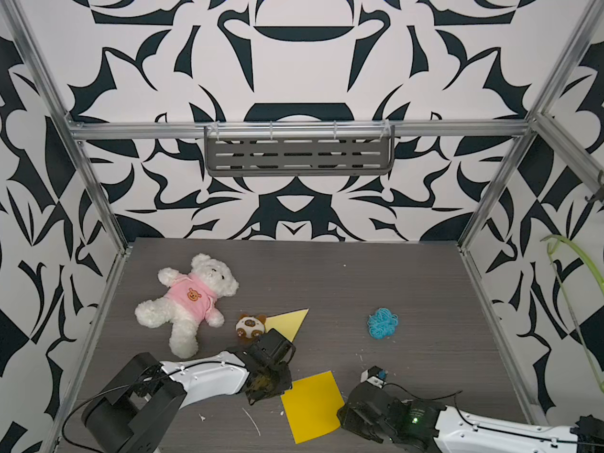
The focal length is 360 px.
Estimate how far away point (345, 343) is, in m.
1.00
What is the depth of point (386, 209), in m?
1.17
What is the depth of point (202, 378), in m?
0.54
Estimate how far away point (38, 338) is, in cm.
85.7
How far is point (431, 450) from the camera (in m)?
0.59
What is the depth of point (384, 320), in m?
1.01
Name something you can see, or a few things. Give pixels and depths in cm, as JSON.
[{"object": "turquoise yarn ball", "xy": [381, 324], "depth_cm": 99.9}]
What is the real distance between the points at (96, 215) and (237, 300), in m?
0.51
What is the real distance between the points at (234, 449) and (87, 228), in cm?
74.6
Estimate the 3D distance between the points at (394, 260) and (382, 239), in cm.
8.7
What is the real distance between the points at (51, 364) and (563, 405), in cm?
126.0
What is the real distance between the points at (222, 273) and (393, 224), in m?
0.61
